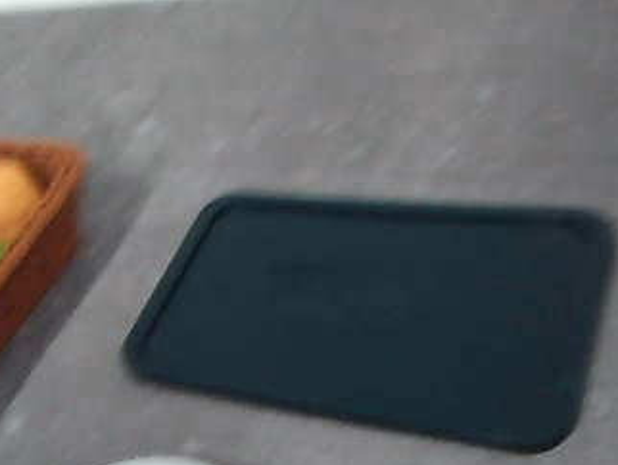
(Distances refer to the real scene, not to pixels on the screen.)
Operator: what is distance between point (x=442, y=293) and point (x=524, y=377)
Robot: 7.5 cm.
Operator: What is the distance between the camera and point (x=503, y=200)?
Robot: 54.0 cm.
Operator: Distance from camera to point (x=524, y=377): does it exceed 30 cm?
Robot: Yep.
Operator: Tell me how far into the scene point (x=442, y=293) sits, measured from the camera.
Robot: 49.6 cm.
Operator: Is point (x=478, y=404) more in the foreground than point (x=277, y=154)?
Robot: Yep.
